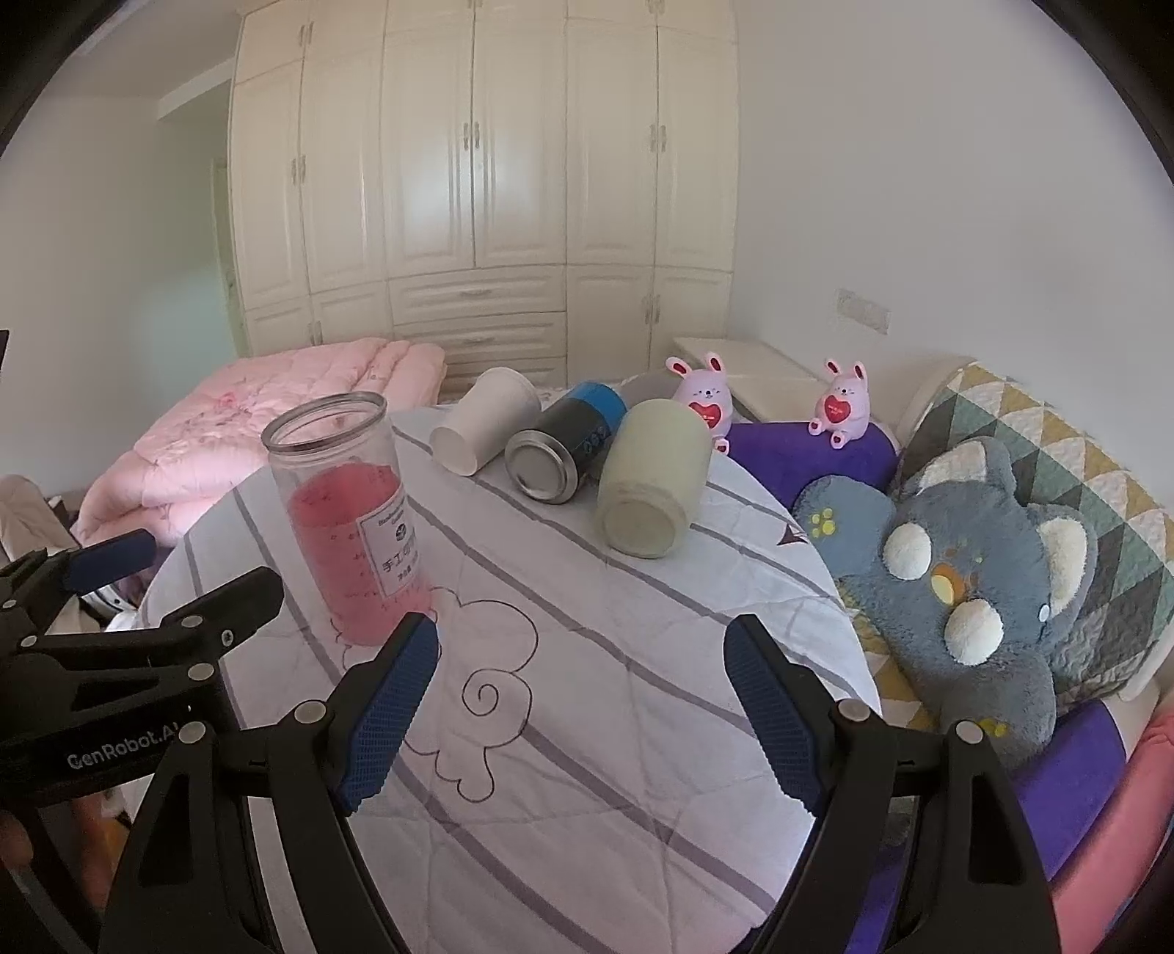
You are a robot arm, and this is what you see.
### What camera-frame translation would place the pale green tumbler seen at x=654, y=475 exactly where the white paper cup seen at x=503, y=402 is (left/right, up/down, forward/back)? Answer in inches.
4.5 inches left, 2.8 inches up, 4.4 inches forward

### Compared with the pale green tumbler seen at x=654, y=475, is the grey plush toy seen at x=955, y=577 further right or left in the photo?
right

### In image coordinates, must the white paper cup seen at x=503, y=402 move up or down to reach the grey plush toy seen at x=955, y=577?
down

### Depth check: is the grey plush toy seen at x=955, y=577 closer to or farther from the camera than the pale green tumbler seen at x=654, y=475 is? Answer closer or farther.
farther

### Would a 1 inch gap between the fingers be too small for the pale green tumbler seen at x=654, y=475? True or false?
true

